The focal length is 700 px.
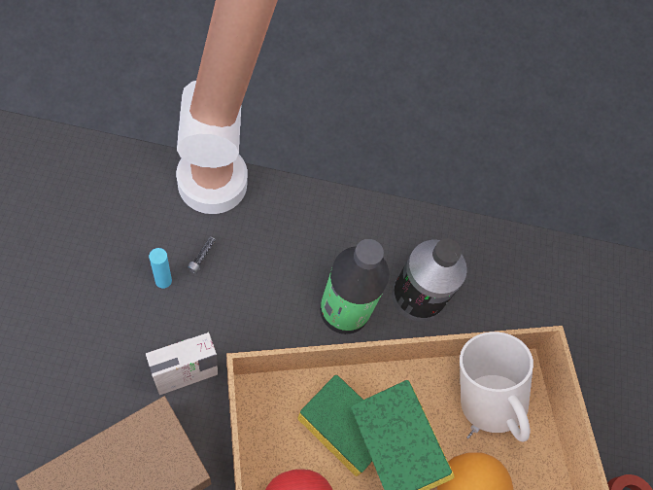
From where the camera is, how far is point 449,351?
0.864 meters

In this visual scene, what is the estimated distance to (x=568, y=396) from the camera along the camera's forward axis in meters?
0.826

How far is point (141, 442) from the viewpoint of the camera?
2.423 ft

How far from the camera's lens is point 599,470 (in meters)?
0.772

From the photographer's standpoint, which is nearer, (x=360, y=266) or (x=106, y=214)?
(x=360, y=266)

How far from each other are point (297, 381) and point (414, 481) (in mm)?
194

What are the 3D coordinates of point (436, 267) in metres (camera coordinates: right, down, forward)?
(0.126, 0.026, 0.801)

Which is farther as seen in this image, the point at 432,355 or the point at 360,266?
the point at 432,355

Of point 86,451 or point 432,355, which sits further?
point 432,355

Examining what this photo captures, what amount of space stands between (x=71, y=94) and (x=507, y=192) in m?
1.187

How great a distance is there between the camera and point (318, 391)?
2.767 ft

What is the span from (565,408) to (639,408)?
0.123 meters

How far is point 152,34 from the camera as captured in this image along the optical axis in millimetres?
1949

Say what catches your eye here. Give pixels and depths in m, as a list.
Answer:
- bolt (200, 256): 0.890 m
- sponge (401, 439): 0.742 m
- box (127, 458): 0.730 m
- mug (497, 370): 0.862 m

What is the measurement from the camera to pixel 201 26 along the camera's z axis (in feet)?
6.505

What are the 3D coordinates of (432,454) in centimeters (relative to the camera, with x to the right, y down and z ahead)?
(11.0, 21.7, 72.7)

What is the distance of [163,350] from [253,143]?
1.142m

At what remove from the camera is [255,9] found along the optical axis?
0.624 m
